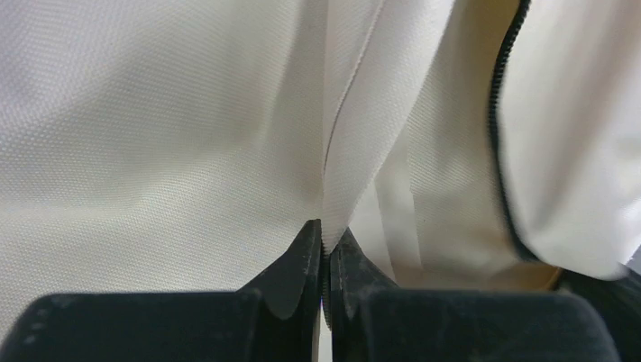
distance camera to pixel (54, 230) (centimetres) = 12.2
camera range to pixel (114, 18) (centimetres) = 10.7
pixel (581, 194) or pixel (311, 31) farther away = pixel (581, 194)
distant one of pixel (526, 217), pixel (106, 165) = pixel (526, 217)
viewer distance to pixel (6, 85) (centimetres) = 10.2
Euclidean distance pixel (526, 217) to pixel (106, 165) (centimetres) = 18.3
